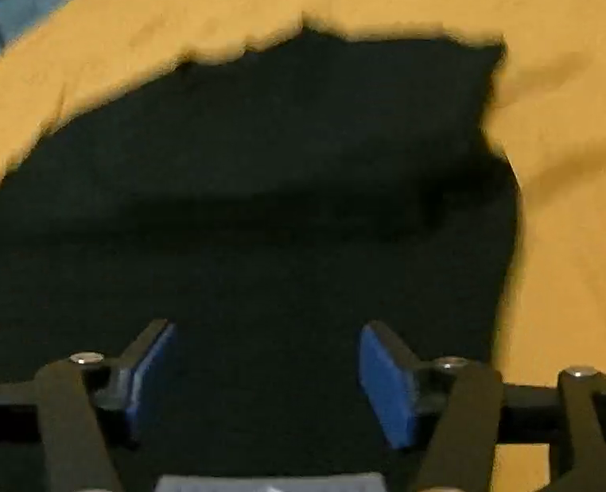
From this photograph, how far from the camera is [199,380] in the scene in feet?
0.953

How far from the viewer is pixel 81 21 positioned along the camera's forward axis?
1190 millimetres

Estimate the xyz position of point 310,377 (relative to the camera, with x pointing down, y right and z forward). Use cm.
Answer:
(6.1, 0.4, 26.9)

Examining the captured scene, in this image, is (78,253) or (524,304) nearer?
(524,304)

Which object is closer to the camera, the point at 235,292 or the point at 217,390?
the point at 217,390

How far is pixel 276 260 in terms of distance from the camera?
14.04 inches

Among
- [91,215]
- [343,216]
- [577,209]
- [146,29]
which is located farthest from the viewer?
[146,29]

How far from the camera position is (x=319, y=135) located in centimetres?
46.9

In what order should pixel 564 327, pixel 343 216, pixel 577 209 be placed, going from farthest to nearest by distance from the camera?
pixel 343 216
pixel 577 209
pixel 564 327

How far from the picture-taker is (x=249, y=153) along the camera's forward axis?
484 mm

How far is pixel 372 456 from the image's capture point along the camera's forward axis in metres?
0.218

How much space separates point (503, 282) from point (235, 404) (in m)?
0.141

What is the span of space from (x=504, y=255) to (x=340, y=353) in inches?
3.88

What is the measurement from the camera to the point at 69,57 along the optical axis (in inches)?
38.94

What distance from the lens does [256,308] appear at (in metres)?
0.324

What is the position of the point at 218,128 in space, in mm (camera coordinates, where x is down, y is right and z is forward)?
(-109, -79, 541)

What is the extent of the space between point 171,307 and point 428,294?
0.497ft

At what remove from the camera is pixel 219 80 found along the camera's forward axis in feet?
2.084

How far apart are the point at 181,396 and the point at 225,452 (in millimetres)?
48

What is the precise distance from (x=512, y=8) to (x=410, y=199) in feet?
1.125

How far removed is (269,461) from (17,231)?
1.246ft

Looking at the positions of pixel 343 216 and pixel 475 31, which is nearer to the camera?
pixel 343 216

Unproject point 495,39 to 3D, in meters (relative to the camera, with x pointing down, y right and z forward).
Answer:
(-0.190, 0.182, 0.513)
